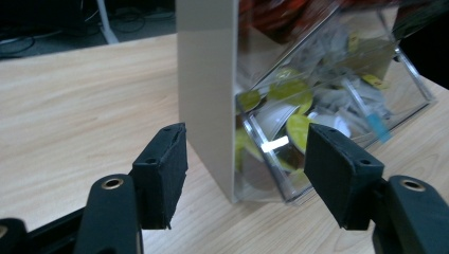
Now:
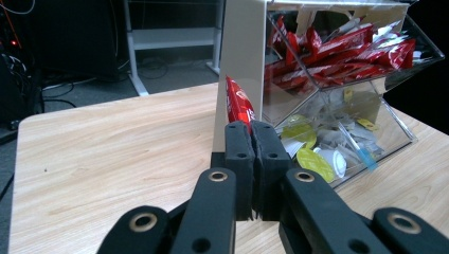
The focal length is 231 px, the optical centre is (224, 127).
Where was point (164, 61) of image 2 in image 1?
[141, 12]
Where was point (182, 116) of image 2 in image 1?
[145, 73]
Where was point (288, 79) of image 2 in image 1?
[278, 5]
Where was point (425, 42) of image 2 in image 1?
out of view
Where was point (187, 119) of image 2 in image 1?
[152, 76]
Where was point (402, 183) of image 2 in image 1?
[407, 152]
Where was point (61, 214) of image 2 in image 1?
out of view
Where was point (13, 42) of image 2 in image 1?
out of view
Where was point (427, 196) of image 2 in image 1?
[434, 166]
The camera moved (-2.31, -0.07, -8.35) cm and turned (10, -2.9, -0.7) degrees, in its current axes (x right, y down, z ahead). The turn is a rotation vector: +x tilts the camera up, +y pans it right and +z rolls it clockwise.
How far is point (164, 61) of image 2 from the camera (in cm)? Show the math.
Match in image 1: (141, 12)
Lens distortion: small
Without the rotation = (141, 12) rotated by (-10, 2.9, 0.7) degrees = (160, 59)
Shift in x = 160 - 164 = -4 px, too small to triangulate
Depth ≈ 224.5 cm
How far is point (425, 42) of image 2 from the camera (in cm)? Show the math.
Match in image 1: out of view, so can't triangulate
Depth ≈ 31.5 cm
